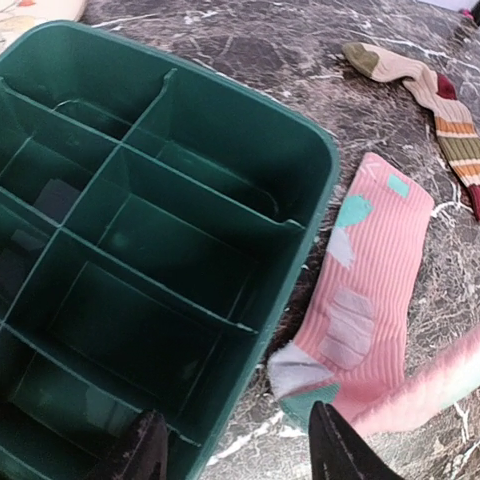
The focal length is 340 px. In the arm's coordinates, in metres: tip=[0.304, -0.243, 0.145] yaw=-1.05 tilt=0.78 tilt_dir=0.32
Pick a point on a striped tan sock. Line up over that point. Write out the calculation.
Striped tan sock: pixel (464, 149)
Where the gripper would land: (214, 401)
Gap right in the picture: about 0.297 m
Gap up in the picture: about 0.226 m
Picture right, in the arm's axes = (cos(yaw), sin(yaw)) = (cos(-1.05), sin(-1.05)) = (0.498, -0.867)
Picture up, in the arm's axes = (-sin(yaw), cos(yaw)) = (0.867, 0.498)
Move = gap right * picture right + gap up * picture up = 0.297 * (0.498, -0.867) + 0.226 * (0.867, 0.498) = (0.344, -0.145) m
New position = tip + move = (0.304, -0.243) + (0.344, -0.145) = (0.648, -0.388) m
Length of the move = sqrt(0.344^2 + (-0.145)^2) = 0.373 m
Lined up already (within 0.02 m)? 0.373 >= 0.02, so no
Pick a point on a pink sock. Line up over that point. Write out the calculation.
Pink sock: pixel (342, 360)
Where the gripper would land: (214, 401)
Gap right in the picture: about 0.099 m
Gap up in the picture: about 0.014 m
Picture right, in the arm's axes = (cos(yaw), sin(yaw)) = (cos(-1.05), sin(-1.05)) = (0.498, -0.867)
Picture up, in the arm's axes = (-sin(yaw), cos(yaw)) = (0.867, 0.498)
Move = gap right * picture right + gap up * picture up = 0.099 * (0.498, -0.867) + 0.014 * (0.867, 0.498) = (0.061, -0.079) m
New position = tip + move = (0.304, -0.243) + (0.061, -0.079) = (0.365, -0.322) m
Length of the move = sqrt(0.061^2 + (-0.079)^2) = 0.100 m
Lined up already (within 0.02 m)? 0.100 >= 0.02, so no
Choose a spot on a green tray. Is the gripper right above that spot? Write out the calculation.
Green tray: pixel (122, 202)
Where the gripper would land: (214, 401)
Gap right in the picture: about -0.059 m
Gap up in the picture: about 0.127 m
Picture right, in the arm's axes = (cos(yaw), sin(yaw)) = (cos(-1.05), sin(-1.05)) = (0.498, -0.867)
Picture up, in the arm's axes = (-sin(yaw), cos(yaw)) = (0.867, 0.498)
Move = gap right * picture right + gap up * picture up = -0.059 * (0.498, -0.867) + 0.127 * (0.867, 0.498) = (0.081, 0.114) m
New position = tip + move = (0.304, -0.243) + (0.081, 0.114) = (0.385, -0.129) m
Length of the move = sqrt(0.081^2 + 0.114^2) = 0.140 m
Lined up (within 0.02 m)? 0.140 >= 0.02, so no
